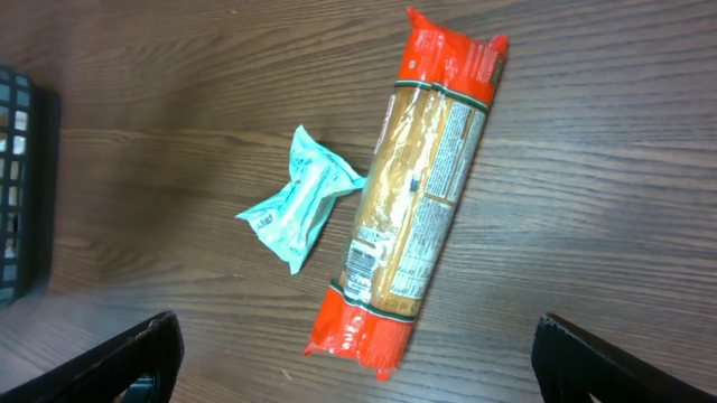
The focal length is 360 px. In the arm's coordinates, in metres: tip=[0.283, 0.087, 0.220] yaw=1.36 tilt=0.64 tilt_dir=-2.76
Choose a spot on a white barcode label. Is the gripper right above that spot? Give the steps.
White barcode label: pixel (362, 259)
Going straight down, the gripper lands at: (461, 264)
Gap right in the image ~ -0.071 m
Gap up in the image ~ 0.005 m
Image right, in the arm's axes = (cos(yaw), sin(yaw)) = (cos(1.36), sin(1.36)) = (0.209, 0.978)
Image up, in the arm's axes = (-sin(yaw), cos(yaw)) = (-0.978, 0.209)
Move = gap right * image right + gap up * image up = -0.071 * (0.209, 0.978) + 0.005 * (-0.978, 0.209) = (-0.020, -0.068) m
Target = tip + move = (0.283, 0.087) + (-0.020, -0.068) = (0.263, 0.019) m
Length of the move = sqrt((-0.020)**2 + (-0.068)**2) = 0.071 m
Lined up (within 0.02 m)? 0.071 >= 0.02, so no
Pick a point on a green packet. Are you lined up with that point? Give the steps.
Green packet: pixel (287, 218)
Going straight down, the gripper lands at: (461, 264)
Gap right in the image ~ -0.155 m
Gap up in the image ~ 0.038 m
Image right, in the arm's axes = (cos(yaw), sin(yaw)) = (cos(1.36), sin(1.36)) = (0.209, 0.978)
Image up, in the arm's axes = (-sin(yaw), cos(yaw)) = (-0.978, 0.209)
Move = gap right * image right + gap up * image up = -0.155 * (0.209, 0.978) + 0.038 * (-0.978, 0.209) = (-0.070, -0.144) m
Target = tip + move = (0.283, 0.087) + (-0.070, -0.144) = (0.213, -0.057) m
Length of the move = sqrt((-0.070)**2 + (-0.144)**2) = 0.160 m
Lined up (within 0.02 m)? 0.160 >= 0.02, so no
